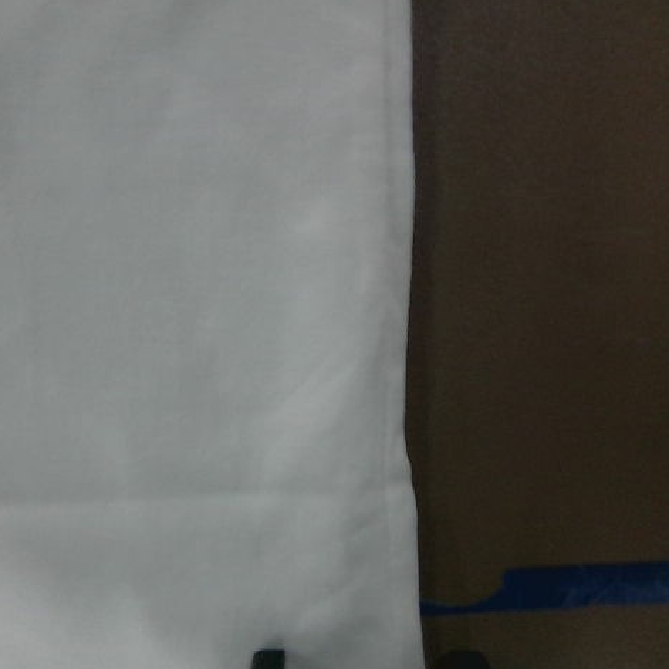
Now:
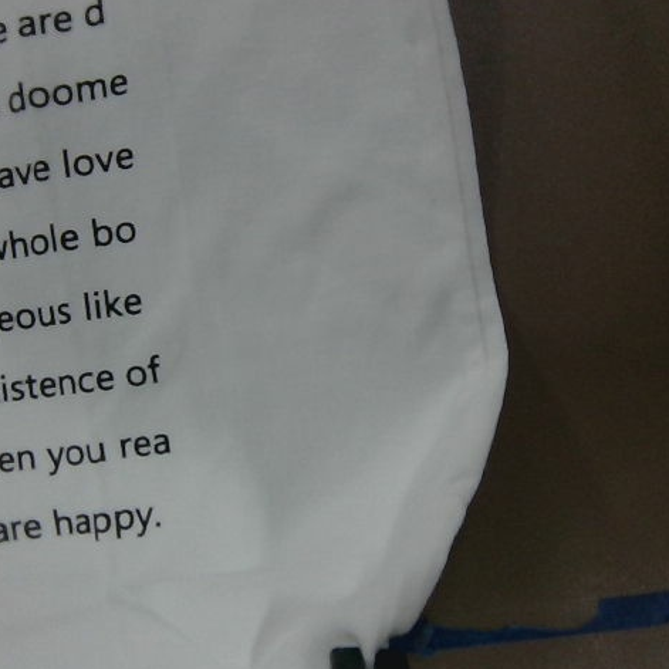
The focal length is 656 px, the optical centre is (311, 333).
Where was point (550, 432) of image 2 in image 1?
[467, 345]
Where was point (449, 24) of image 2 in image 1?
out of view
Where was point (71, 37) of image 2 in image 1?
out of view
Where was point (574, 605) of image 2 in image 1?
[472, 575]
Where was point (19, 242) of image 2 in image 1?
out of view
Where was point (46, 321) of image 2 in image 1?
out of view
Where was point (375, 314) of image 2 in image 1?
[250, 156]
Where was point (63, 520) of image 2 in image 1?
out of view
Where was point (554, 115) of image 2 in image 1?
out of view
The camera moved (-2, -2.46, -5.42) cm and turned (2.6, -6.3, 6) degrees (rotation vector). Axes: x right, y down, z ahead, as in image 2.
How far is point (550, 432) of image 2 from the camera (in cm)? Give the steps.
Same point in image 1: (467, 345)
Lens distortion: small
Without the rotation = (467, 345) rotated by (-2.6, 6.3, -6) degrees = (548, 355)
Parallax in y = 355 − 432 = -77 px
Pixels from centre = 355 − 333 = 22 px
Depth = (focal length × move down − pixels from centre × move ahead) / parallax = (656 × (-2.46) − 22 × (-5.42)) / (-77) = (-1613.76 − (-119.24)) / (-77) = -1494.52 / (-77) = 19.4 cm
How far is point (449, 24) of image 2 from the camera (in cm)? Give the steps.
Same point in image 1: out of view, so can't triangulate
Depth by eye ≈ 19.1 cm
